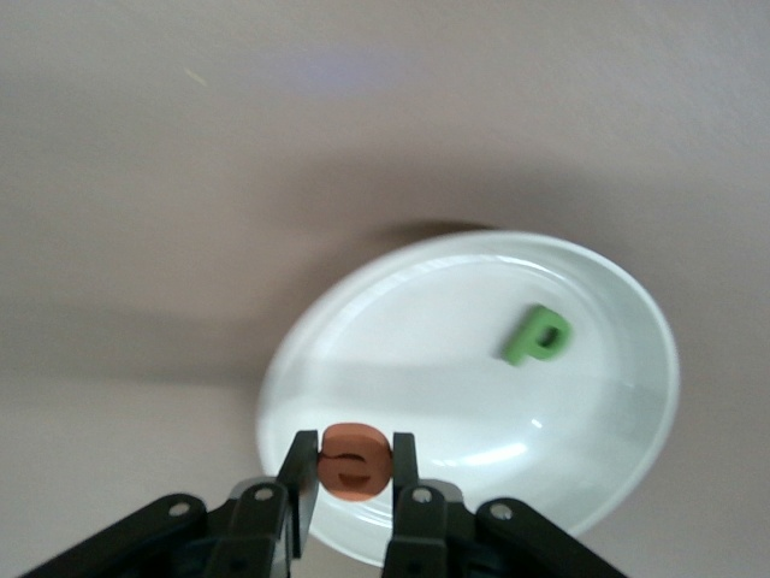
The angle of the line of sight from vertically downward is 24°.
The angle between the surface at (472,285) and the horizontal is 7°.
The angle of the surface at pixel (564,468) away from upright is 67°.
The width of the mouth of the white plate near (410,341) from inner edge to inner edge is 7 inches.
